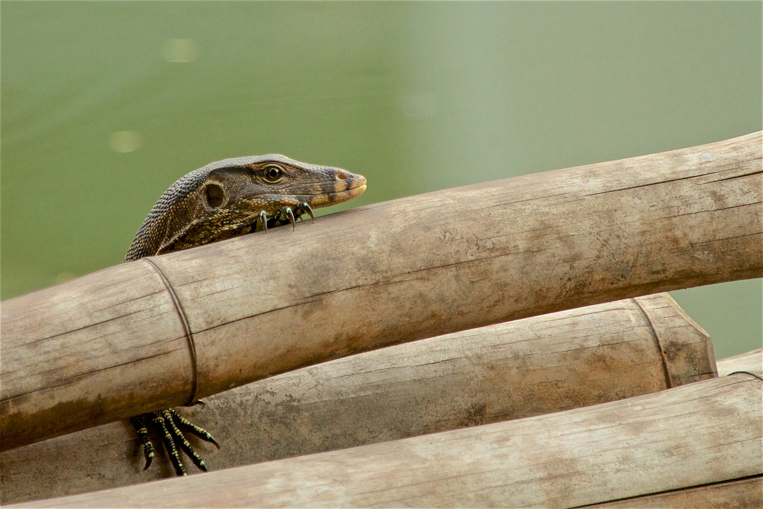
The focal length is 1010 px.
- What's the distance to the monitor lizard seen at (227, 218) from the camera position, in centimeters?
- 50.9cm
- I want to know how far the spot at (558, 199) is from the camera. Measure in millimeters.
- 470mm
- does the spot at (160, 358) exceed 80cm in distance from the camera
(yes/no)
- No
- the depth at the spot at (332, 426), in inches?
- 20.0in
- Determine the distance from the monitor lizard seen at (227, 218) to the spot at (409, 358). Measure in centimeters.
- 11.9cm
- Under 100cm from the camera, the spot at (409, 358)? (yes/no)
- Yes
